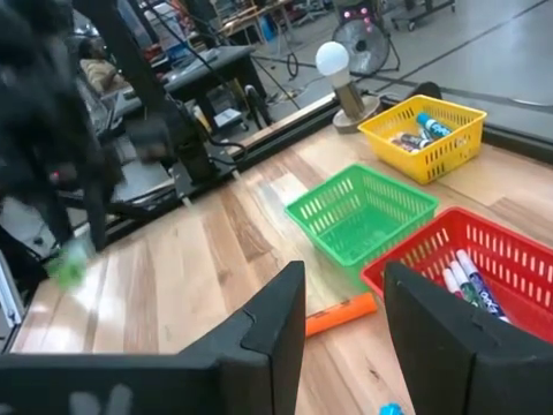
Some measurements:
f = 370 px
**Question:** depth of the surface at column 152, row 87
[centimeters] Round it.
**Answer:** The surface at column 152, row 87 sits about 64 centimeters away.

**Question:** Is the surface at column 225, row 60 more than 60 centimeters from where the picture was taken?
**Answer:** Yes

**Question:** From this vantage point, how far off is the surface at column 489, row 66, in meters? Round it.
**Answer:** Roughly 2.75 meters from the viewpoint.

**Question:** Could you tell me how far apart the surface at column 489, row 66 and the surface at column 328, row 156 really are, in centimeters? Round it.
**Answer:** Somewhere around 280 centimeters.

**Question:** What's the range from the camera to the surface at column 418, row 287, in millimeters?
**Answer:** 82 millimeters or so.

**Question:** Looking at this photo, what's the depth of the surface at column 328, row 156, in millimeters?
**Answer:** 649 millimeters, roughly.

